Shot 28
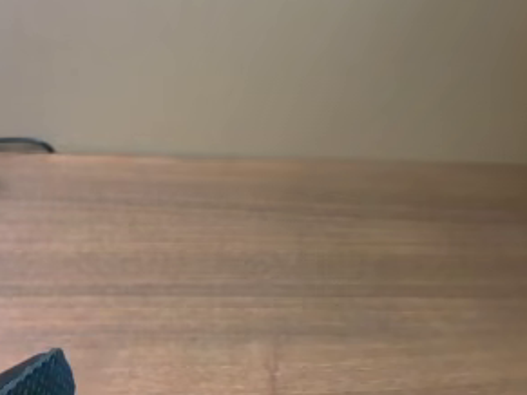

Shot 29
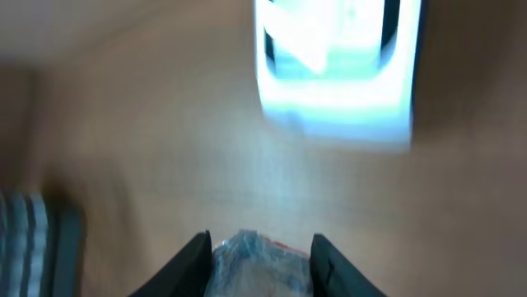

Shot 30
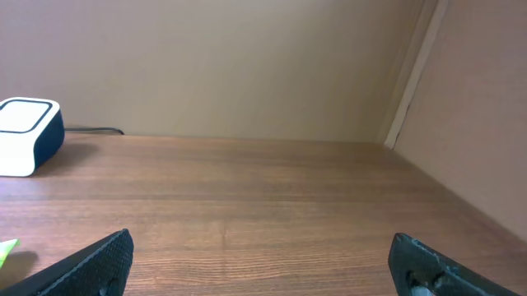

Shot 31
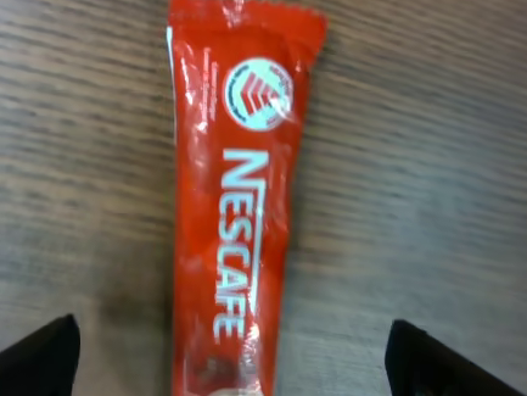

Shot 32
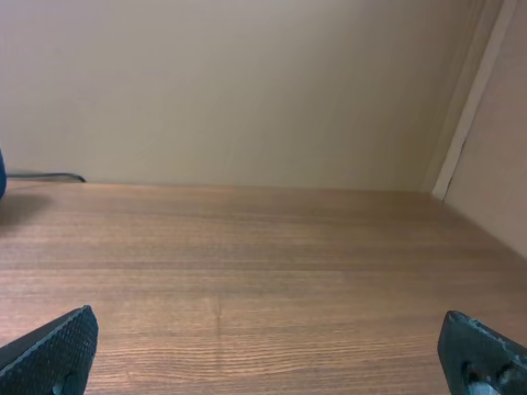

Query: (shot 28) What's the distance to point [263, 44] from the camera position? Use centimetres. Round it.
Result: 59 centimeters
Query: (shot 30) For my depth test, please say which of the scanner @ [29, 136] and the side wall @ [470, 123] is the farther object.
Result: The side wall
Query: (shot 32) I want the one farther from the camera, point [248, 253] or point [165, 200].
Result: Point [165, 200]
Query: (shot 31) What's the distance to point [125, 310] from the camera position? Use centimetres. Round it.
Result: 10 centimeters
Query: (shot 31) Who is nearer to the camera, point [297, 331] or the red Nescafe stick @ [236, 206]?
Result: The red Nescafe stick @ [236, 206]
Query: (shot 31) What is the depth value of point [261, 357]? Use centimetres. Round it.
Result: 10 centimeters
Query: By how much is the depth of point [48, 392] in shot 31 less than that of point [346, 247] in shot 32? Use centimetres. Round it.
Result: 42 centimeters
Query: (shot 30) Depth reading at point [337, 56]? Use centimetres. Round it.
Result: 61 centimeters
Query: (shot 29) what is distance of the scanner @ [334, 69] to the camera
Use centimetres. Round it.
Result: 14 centimeters
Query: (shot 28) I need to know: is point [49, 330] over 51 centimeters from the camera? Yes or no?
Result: No
